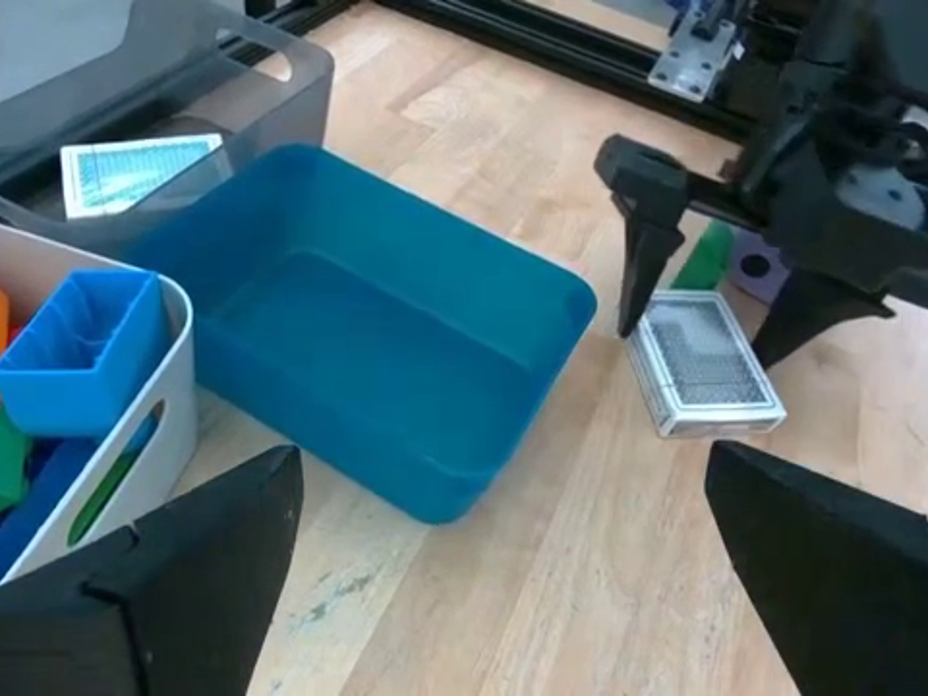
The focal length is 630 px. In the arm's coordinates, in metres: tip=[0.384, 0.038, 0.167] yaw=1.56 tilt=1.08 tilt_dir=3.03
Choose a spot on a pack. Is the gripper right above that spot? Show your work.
Pack: at (708, 368)
Going straight down, the gripper lands: below the picture
Error right in the picture ≈ 0.162 m
Error up in the picture ≈ 0.165 m
Picture right, in the arm's axes = (cos(yaw), sin(yaw)) = (cos(1.56), sin(1.56)) = (0.011, 1.000)
Picture up, in the arm's axes = (-sin(yaw), cos(yaw)) = (-1.000, 0.011)
Move = error right × picture right + error up × picture up = 0.162 × (0.011, 1.000) + 0.165 × (-1.000, 0.011) = (-0.163, 0.164) m
Target = tip + move = (0.384, 0.038) + (-0.163, 0.164) = (0.221, 0.202) m
Length of the move = √((-0.163)² + 0.164²) = 0.231 m
Lined up (within 0.02 m)? 0.231 ≥ 0.02, so no
